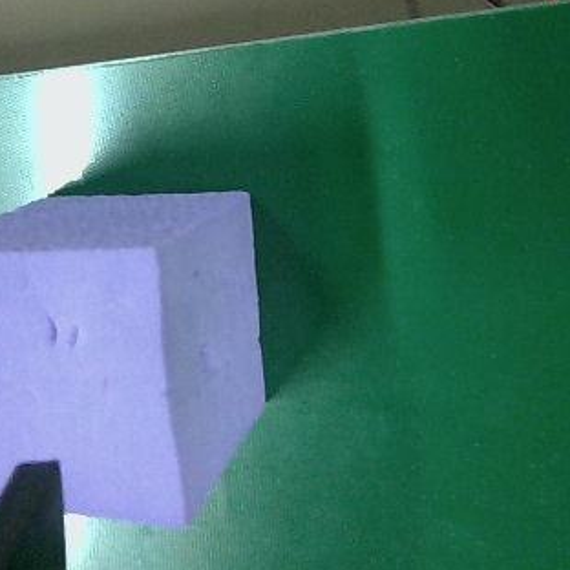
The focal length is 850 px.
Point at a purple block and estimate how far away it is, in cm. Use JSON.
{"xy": [90, 322], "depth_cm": 17.6}
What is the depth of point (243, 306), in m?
0.214
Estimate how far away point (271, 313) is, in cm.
22.4
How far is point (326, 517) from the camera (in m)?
0.225
